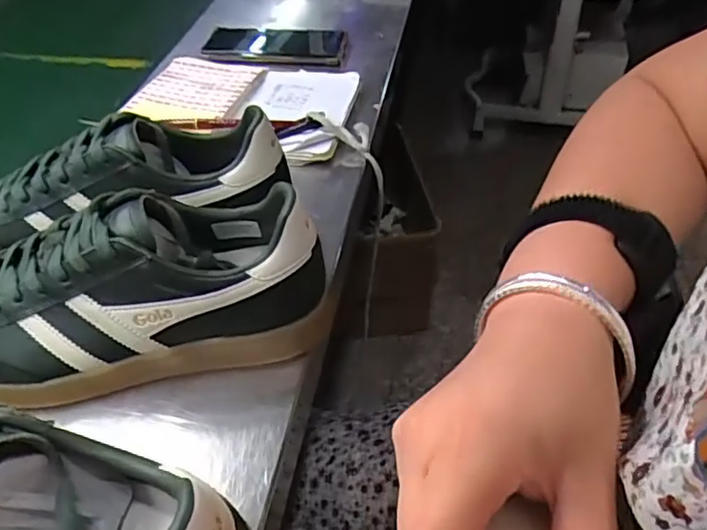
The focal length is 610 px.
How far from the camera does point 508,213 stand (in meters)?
1.677

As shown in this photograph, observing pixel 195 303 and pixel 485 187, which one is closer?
pixel 195 303

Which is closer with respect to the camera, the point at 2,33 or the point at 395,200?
the point at 2,33

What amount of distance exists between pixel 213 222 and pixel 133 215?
61 millimetres

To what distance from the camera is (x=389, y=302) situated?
4.031ft

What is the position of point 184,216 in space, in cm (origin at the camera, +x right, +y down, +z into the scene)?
(-10.5, -3.0, 37.6)

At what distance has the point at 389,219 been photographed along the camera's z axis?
142.2cm

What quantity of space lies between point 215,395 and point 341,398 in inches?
31.99

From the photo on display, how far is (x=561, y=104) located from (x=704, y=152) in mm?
1521

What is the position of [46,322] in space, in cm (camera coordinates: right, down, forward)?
(-17.8, 3.3, 34.3)

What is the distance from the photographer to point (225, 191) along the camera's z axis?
0.409m

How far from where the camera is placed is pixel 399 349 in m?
1.289

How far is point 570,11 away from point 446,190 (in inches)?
21.40

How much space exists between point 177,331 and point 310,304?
0.082m

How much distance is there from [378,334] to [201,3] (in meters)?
0.724

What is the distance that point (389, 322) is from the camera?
1278mm

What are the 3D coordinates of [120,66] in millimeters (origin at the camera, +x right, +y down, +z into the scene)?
(-291, -247, 745)

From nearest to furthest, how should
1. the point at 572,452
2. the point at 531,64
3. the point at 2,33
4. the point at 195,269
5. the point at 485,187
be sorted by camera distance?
the point at 572,452, the point at 195,269, the point at 2,33, the point at 485,187, the point at 531,64

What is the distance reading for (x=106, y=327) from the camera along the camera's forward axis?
345mm

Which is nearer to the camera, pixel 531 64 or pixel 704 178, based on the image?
pixel 704 178

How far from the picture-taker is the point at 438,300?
138.2 cm

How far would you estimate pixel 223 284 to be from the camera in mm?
343

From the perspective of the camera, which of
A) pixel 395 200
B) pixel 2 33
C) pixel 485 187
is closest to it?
pixel 2 33
